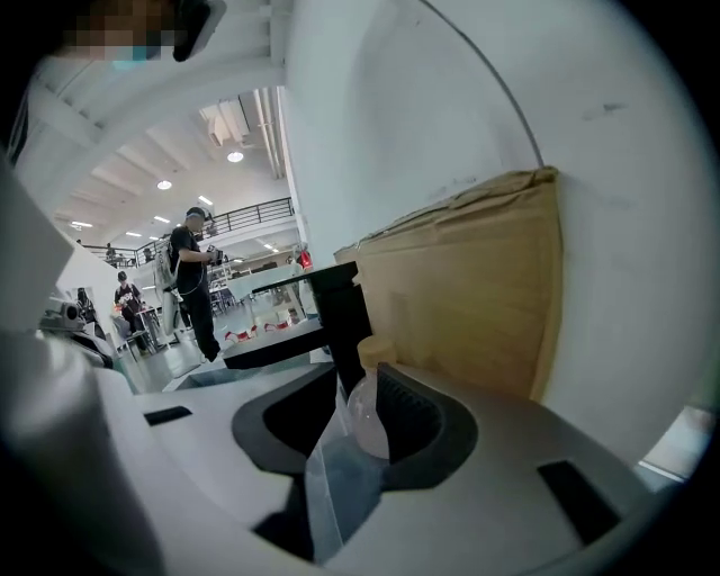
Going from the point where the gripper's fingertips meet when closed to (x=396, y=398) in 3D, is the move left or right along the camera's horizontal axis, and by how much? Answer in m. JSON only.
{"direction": "right", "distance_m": 0.026}

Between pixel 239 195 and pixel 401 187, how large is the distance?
7457 millimetres

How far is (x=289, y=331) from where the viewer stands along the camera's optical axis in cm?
17.6

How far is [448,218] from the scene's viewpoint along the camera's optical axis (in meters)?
0.11

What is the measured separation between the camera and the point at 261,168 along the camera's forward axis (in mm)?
5059

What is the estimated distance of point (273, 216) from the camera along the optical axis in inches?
238.83

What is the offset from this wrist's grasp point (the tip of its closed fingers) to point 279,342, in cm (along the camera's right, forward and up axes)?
(-7.0, 4.5, -0.5)

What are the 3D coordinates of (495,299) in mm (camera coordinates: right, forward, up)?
(84, 88, -10)

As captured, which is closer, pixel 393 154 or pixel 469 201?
pixel 469 201

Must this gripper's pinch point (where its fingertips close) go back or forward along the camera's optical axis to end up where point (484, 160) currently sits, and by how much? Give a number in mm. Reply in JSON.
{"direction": "back", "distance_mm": 20}

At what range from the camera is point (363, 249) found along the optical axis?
31.0 cm

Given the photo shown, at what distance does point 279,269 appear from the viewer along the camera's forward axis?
124.2 cm

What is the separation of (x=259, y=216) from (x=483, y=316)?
24.518ft

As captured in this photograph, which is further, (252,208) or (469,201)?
(252,208)

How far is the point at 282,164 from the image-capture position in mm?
5209

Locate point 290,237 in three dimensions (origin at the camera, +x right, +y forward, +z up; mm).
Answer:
(-2764, 6532, 1857)

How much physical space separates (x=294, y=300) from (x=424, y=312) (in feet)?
4.37

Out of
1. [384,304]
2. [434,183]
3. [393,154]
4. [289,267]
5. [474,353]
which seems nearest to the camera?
[474,353]

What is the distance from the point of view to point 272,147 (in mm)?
4210

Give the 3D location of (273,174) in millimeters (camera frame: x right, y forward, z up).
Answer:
(-3204, 5398, 4115)

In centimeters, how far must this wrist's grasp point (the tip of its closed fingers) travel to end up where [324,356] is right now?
23.5

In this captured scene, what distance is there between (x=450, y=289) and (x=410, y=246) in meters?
0.06

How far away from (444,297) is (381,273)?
0.419 feet

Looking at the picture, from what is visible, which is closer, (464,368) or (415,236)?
(464,368)

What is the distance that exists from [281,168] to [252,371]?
7.19m

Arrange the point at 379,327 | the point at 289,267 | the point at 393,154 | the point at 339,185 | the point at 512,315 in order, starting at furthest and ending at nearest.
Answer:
the point at 289,267, the point at 339,185, the point at 379,327, the point at 393,154, the point at 512,315

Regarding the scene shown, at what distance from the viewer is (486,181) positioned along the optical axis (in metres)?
0.08
